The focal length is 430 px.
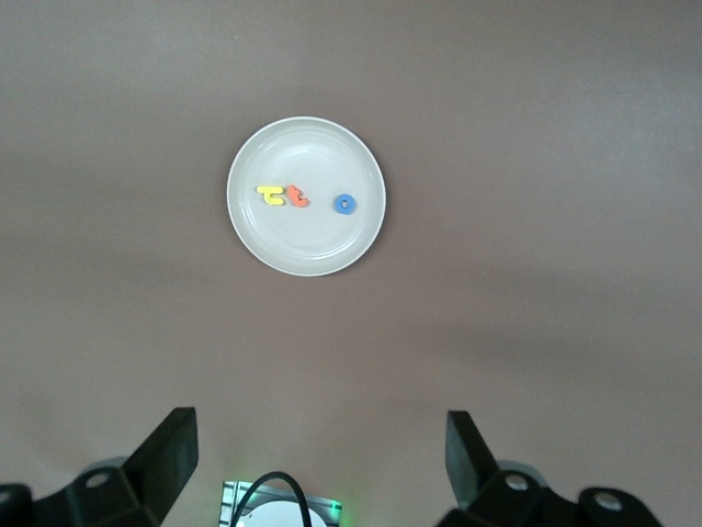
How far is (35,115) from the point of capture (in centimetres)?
54.0

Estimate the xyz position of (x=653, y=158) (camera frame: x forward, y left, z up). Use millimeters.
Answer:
(516, -368, 131)

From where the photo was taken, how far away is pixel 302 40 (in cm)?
50.0

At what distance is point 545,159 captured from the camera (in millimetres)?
523

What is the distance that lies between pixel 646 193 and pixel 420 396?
402 mm

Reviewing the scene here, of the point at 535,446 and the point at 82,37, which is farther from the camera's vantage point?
the point at 535,446

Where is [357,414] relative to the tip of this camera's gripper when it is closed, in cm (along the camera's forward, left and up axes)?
(47.3, -1.6, -16.4)

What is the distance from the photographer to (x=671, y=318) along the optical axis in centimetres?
57.1

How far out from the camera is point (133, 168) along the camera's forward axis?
0.552 metres

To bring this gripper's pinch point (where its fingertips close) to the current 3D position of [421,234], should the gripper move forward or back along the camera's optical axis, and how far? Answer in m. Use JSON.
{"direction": "forward", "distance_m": 0.393}

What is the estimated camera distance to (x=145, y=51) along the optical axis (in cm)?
51.1

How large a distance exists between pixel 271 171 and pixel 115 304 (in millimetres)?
305

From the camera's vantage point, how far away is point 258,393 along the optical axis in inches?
25.02

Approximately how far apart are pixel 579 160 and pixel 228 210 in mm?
451

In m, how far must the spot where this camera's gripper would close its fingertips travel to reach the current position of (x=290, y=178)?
0.418

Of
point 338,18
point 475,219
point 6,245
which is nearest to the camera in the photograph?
point 338,18

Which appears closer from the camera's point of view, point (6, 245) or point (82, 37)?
point (82, 37)

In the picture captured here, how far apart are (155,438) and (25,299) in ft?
2.107

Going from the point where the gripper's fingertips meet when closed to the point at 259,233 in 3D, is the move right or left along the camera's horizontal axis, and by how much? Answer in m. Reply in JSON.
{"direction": "left", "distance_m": 0.113}

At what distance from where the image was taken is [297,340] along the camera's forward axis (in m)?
0.609

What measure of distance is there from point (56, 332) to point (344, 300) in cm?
43.4

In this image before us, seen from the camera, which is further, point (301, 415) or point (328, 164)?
point (301, 415)

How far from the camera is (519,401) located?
24.23 inches

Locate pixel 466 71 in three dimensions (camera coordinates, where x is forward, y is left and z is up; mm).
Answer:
(500, -134, 229)

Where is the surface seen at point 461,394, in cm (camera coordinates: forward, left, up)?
(61.7, -15.7, -18.9)

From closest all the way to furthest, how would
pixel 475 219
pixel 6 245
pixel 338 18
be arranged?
1. pixel 338 18
2. pixel 475 219
3. pixel 6 245

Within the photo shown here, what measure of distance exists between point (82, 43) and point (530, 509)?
64.6 centimetres
